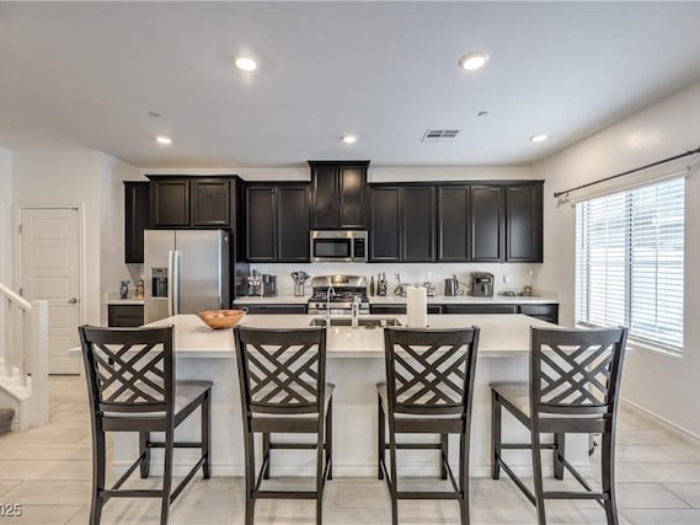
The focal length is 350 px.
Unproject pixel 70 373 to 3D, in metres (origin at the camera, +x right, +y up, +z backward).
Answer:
(-3.38, -1.34, -4.21)

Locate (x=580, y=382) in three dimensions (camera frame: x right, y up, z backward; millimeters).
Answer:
(1155, -606, -1782)

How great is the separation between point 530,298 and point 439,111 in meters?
2.86

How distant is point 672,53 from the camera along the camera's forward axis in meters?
2.24

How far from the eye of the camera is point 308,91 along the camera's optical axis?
266 centimetres

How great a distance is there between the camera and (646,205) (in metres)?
3.14

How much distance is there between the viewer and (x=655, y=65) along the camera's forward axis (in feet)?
7.78

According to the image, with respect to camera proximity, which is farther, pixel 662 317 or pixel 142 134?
pixel 142 134

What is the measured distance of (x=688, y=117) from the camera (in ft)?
8.82

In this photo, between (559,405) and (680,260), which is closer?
(559,405)

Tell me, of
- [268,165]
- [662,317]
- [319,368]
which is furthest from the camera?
[268,165]

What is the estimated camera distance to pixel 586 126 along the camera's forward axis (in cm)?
344

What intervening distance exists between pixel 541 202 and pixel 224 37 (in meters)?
4.27

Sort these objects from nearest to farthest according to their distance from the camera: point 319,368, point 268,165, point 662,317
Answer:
point 319,368 → point 662,317 → point 268,165

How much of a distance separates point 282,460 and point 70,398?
2698 millimetres

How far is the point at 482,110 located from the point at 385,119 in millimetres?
829

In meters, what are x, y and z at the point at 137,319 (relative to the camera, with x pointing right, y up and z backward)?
(-2.57, -0.68, -4.21)

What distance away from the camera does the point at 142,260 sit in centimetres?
462

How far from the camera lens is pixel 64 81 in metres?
2.49

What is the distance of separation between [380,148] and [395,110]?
1.05 m

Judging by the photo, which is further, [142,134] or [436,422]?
[142,134]

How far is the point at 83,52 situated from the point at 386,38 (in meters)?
1.86

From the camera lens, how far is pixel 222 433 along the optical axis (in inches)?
90.1
